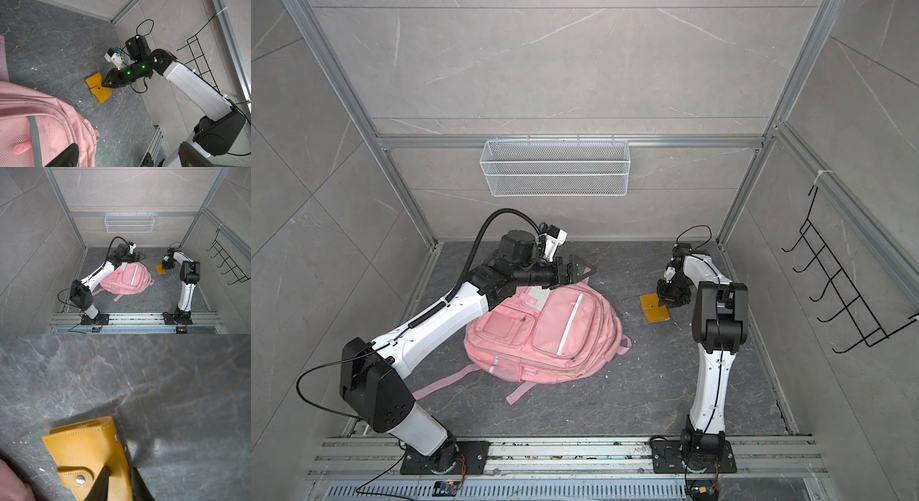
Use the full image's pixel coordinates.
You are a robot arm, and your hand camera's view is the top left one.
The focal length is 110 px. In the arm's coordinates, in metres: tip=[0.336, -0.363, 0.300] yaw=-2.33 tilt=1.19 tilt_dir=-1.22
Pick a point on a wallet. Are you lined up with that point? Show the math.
Wallet: at (99, 88)
Where the gripper would land if lowered vertically: (42, 153)
Error right in the image ≈ 0.117 m
Error up in the image ≈ 0.216 m
Image right, in the arm's axes = (cos(yaw), sin(yaw)) = (cos(-2.33), sin(-2.33)) = (-0.688, -0.725)
Image up, in the arm's axes = (-sin(yaw), cos(yaw)) = (0.725, -0.688)
Move = error right × image right + error up × image up = 0.117 × (-0.688, -0.725) + 0.216 × (0.725, -0.688) = (0.076, -0.233) m
New position = tip + move = (0.336, -0.363) + (0.076, -0.233) = (0.412, -0.596) m
Length of the move = √(0.076² + (-0.233)²) = 0.245 m
Lined up (within 0.02 m)? 0.245 ≥ 0.02, so no
